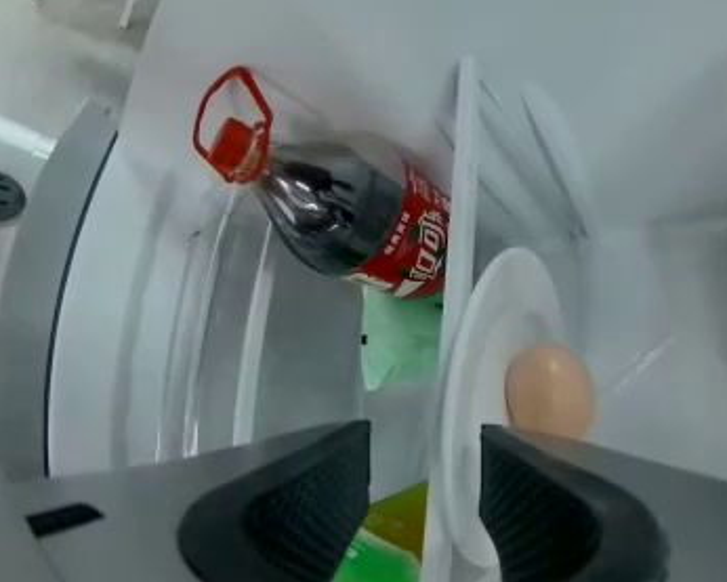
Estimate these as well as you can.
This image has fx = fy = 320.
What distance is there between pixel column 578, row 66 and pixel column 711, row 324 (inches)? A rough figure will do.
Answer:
Estimated: 12 in.
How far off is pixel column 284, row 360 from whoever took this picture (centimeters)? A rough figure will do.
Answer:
Maybe 40 cm.
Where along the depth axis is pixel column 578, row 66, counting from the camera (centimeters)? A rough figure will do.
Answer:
It's 12 cm away.
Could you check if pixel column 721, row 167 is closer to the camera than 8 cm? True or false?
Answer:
False.
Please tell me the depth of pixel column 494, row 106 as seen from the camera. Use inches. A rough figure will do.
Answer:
Somewhere near 7 in.
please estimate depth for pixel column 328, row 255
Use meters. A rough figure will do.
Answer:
Close to 0.21 m.
